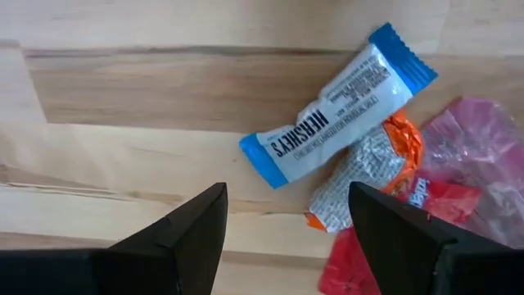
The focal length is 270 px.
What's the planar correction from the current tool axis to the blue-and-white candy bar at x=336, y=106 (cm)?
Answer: You'd move 1.9 centimetres right and 3.2 centimetres up.
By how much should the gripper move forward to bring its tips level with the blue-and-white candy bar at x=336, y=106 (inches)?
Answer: Still 0.8 inches.
